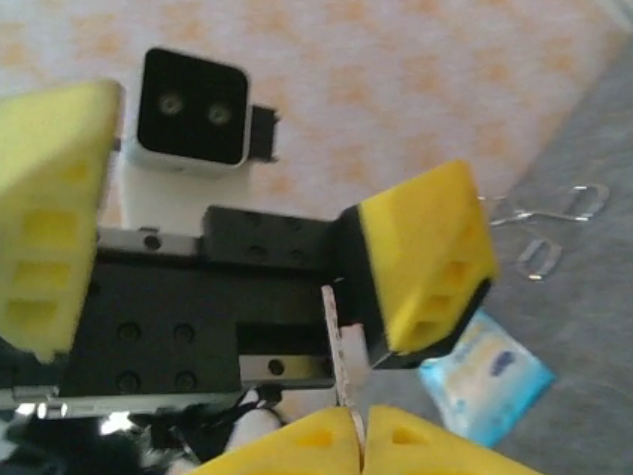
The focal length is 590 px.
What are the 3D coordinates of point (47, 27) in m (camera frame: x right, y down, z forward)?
(-0.287, -0.225, 0.639)

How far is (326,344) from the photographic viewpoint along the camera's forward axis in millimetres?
215

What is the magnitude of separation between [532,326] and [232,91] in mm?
345

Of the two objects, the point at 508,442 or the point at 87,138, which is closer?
the point at 87,138

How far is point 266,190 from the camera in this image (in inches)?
27.52

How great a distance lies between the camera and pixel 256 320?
196 mm

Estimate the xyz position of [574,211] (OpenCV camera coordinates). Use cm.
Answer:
(23.9, -2.4, 52.1)

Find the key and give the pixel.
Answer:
(342, 372)

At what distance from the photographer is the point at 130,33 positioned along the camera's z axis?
65.0 cm

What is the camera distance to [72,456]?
27.2 cm

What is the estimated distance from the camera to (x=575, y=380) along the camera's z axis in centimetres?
39.2

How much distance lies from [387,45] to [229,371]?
590 mm

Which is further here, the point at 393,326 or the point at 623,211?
the point at 623,211

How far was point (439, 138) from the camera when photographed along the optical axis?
2.358 ft

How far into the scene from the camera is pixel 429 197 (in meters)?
0.173

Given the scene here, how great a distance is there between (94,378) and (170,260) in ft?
0.157

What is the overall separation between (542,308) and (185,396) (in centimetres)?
37.5

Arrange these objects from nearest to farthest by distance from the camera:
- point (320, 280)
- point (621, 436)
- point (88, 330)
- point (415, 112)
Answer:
point (88, 330)
point (320, 280)
point (621, 436)
point (415, 112)
